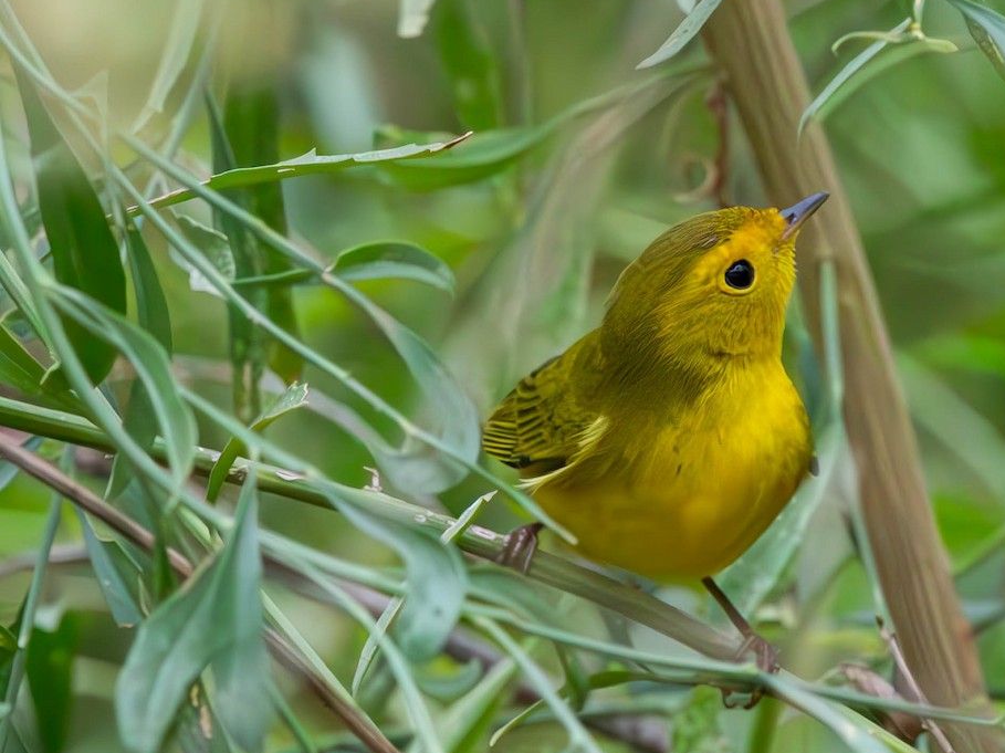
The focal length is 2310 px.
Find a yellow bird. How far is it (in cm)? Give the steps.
Position in the image: (670, 409)
Opposite edges: (606, 560), (757, 210)
Apparent size = √((757 - 606)² + (560 - 210)²) = 381 px
Actual size ≈ 7.4 cm
Distance from the camera = focal length · actual size / apparent size = 2310 · 7.4 / 381 = 44.9 cm
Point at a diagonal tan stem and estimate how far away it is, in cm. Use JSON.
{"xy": [870, 403], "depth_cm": 41.7}
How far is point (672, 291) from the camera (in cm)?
45.6
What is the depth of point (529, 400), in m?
0.478
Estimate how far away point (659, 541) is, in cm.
43.1
